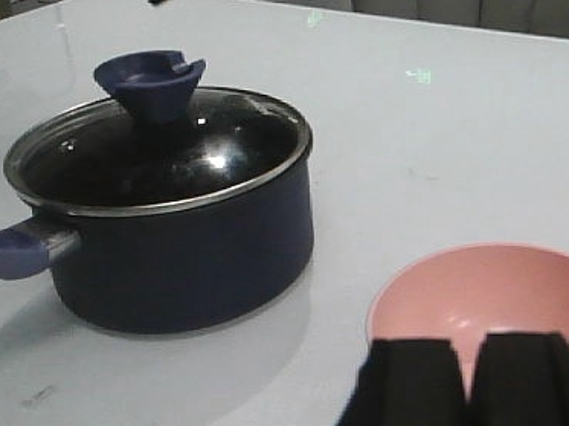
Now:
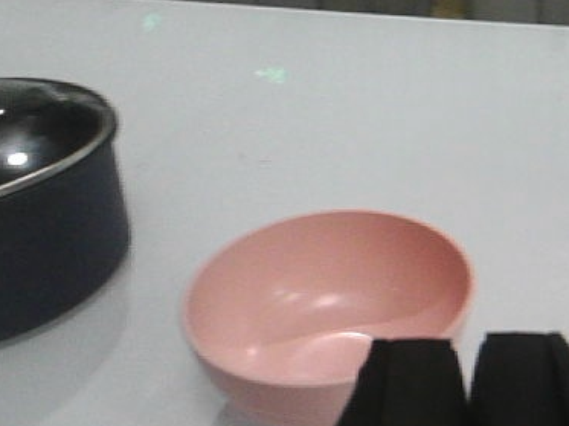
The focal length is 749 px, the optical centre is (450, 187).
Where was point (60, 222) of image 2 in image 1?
[259, 228]
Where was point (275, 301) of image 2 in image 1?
[444, 324]
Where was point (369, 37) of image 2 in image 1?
[532, 59]
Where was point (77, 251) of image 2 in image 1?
[269, 255]
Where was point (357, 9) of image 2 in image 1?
[514, 26]
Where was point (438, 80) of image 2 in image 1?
out of view
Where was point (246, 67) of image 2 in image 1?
[413, 84]
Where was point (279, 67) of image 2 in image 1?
[445, 86]
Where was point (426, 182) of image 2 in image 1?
out of view
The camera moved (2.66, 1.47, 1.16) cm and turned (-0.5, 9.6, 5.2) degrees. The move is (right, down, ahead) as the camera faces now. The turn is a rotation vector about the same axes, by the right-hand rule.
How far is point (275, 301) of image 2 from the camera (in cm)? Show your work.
In image 1: (444, 324)
Lens distortion: small
With the camera's turn undone = (444, 324) rotated by (0.5, -9.6, -5.2) degrees = (330, 325)
Disparity in x = 330 − 275 = 55 px
Pixels from centre = 330 − 450 = -120 px
Depth = (focal length × move right − pixels from centre × move ahead) ÷ disparity = (749 × 2.66 − (-120) × 1.16) ÷ 55 = (1992.34 − (-139.2)) ÷ 55 = 2131.54 ÷ 55 = 38.8 cm
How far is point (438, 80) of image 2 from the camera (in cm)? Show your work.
In image 1: out of view, so can't triangulate
Depth by eye ≈ 74.5 cm
